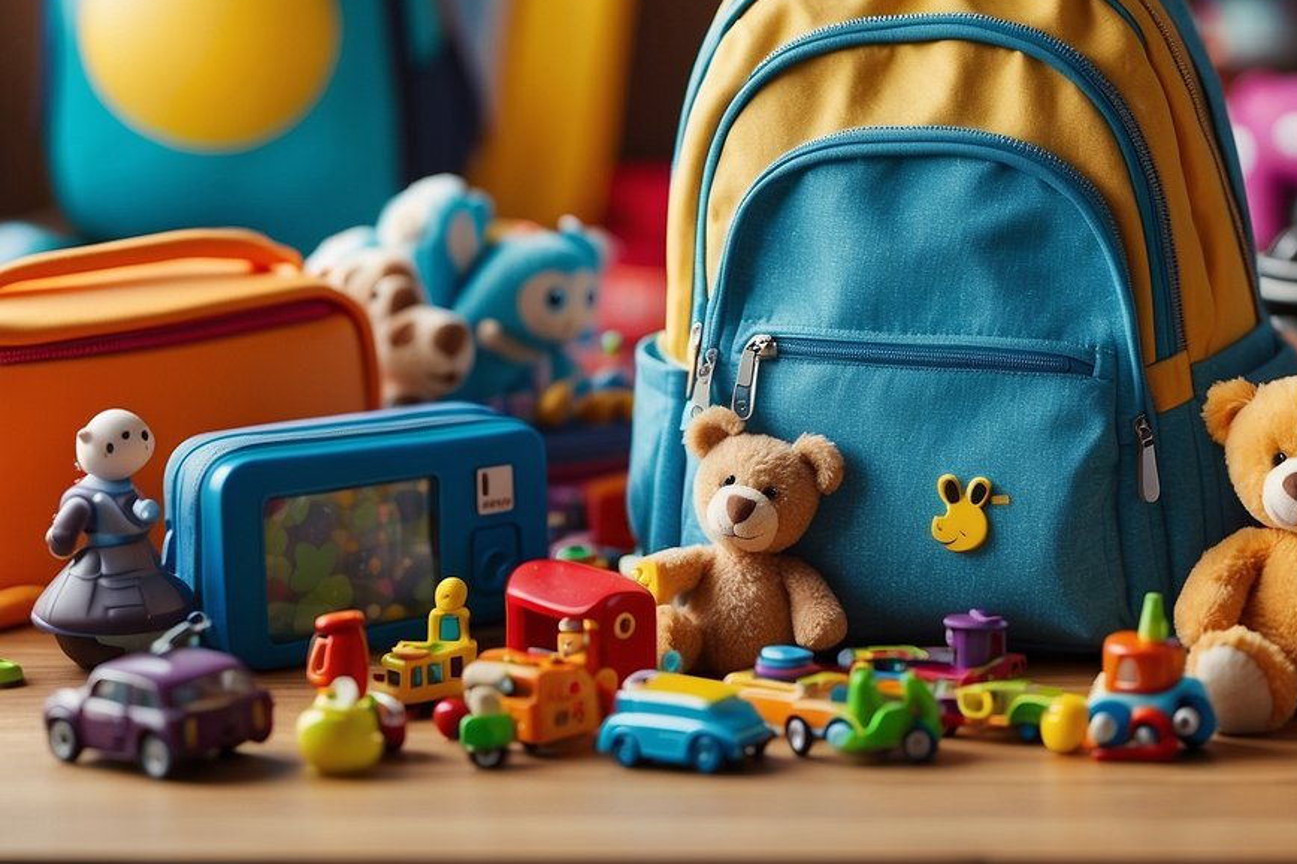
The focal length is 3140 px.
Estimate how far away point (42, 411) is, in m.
1.37
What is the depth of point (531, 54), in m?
2.33
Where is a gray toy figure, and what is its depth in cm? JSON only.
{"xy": [111, 553], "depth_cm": 130.1}
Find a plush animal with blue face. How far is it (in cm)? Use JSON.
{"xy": [499, 290], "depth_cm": 158.3}
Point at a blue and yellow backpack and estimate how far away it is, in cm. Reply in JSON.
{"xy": [963, 247], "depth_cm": 135.3}
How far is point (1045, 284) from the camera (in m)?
1.35
